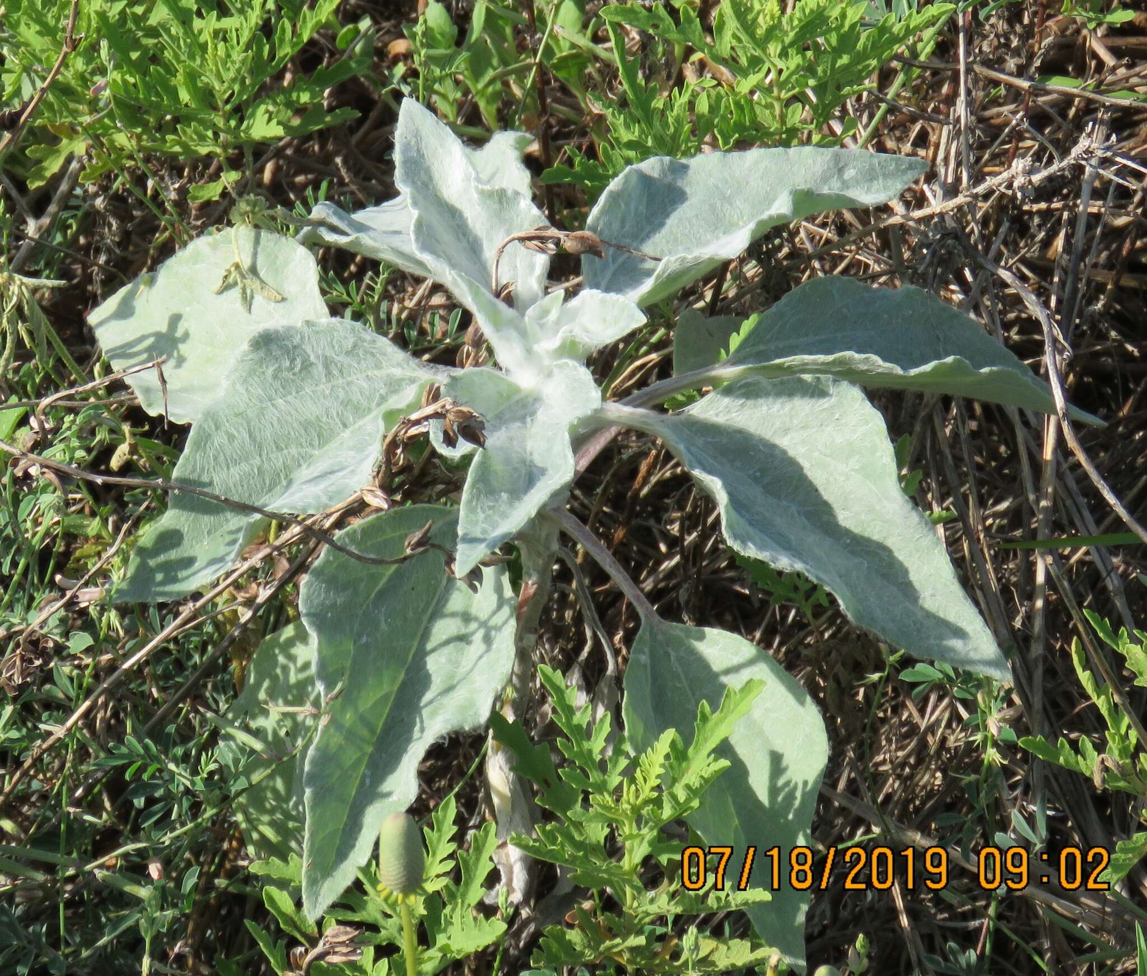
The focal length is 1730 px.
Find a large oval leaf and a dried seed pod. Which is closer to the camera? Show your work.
Large oval leaf: pixel (389, 680), depth ≈ 53.2 cm
Dried seed pod: pixel (400, 853), depth ≈ 44.8 cm
Depths: 44.8 < 53.2
Closer to the camera: dried seed pod
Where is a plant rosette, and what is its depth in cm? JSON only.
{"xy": [545, 408], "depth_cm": 54.9}
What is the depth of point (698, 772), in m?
0.494
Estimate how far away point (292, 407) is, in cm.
53.9
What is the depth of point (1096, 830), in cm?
63.4
